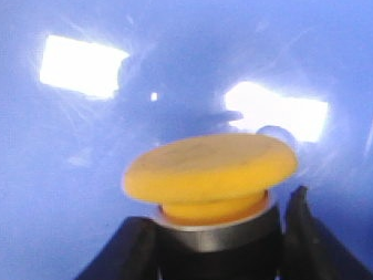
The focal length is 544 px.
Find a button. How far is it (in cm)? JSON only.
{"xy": [210, 179], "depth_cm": 10.7}
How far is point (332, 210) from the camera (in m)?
0.182
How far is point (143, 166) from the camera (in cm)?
11.8
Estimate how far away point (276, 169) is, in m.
0.114
